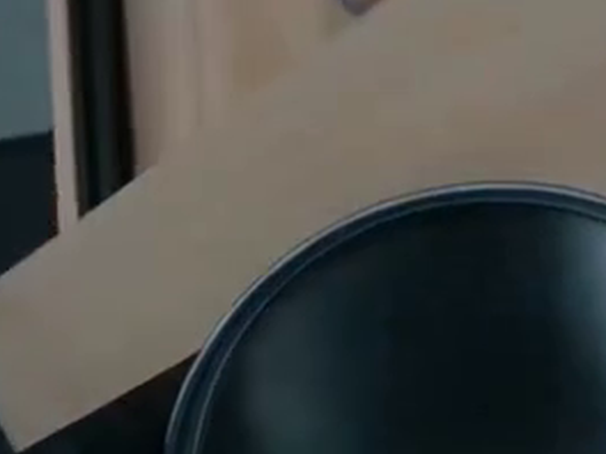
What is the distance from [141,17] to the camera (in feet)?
1.244

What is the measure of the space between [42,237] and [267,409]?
1362 millimetres

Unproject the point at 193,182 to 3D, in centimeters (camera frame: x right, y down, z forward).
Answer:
(-2.7, -1.1, 19.9)

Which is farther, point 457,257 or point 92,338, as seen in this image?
point 92,338

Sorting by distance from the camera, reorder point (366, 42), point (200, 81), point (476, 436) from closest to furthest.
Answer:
point (476, 436)
point (366, 42)
point (200, 81)

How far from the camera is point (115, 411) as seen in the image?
8.3cm

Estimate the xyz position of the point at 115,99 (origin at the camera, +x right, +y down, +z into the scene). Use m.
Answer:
(-0.086, -0.060, 0.369)

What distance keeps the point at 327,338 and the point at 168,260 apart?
122 millimetres

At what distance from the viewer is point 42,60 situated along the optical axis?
141.4cm

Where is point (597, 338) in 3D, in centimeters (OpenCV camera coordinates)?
(3.2, 1.2, 7.7)

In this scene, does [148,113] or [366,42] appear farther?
[148,113]

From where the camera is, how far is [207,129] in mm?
199

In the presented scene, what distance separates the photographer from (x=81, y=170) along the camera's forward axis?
1.193 feet

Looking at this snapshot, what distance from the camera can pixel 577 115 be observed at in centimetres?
17.1

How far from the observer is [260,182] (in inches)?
7.62

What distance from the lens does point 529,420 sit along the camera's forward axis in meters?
0.077

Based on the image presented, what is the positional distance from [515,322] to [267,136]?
0.124 metres

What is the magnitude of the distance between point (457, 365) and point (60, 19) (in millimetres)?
341

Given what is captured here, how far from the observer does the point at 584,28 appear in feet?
0.568

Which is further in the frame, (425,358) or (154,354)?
(154,354)

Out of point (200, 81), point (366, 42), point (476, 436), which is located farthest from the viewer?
point (200, 81)

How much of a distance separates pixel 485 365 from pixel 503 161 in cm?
10.5

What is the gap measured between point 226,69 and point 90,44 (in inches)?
2.50
